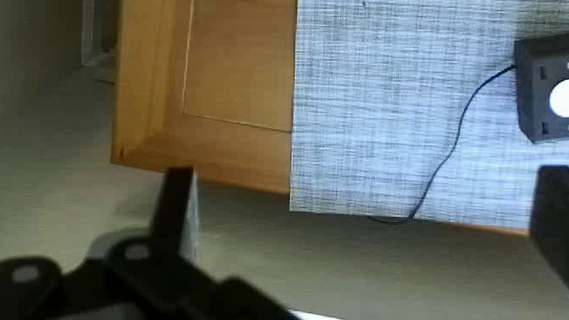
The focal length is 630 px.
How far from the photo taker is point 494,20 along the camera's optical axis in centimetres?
66.8

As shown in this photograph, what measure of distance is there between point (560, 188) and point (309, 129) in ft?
1.928

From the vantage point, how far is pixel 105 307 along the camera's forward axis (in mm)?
112

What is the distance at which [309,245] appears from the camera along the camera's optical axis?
818 millimetres

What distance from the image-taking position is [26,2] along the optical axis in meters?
0.988

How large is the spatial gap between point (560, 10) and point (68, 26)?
34.42 inches

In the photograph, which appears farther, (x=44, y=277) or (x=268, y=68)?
(x=268, y=68)

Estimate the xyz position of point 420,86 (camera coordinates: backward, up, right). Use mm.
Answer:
(-705, 82, 151)

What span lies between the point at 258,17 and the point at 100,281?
1.958 feet

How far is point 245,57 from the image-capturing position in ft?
2.307

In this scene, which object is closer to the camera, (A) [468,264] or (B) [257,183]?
(B) [257,183]

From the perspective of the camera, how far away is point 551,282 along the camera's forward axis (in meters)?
0.824

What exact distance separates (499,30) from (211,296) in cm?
64.3

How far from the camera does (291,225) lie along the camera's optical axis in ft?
2.794

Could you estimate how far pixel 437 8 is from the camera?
2.186 ft

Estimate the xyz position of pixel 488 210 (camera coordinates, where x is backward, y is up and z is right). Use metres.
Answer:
(-0.764, -0.058, 0.239)

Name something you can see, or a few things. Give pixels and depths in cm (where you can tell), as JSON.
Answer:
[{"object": "grey woven mat", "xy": [382, 22], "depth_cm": 67.6}, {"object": "thin dark cable", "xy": [459, 123]}, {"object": "speaker", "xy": [558, 95], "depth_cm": 63.0}]

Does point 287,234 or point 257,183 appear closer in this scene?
point 257,183
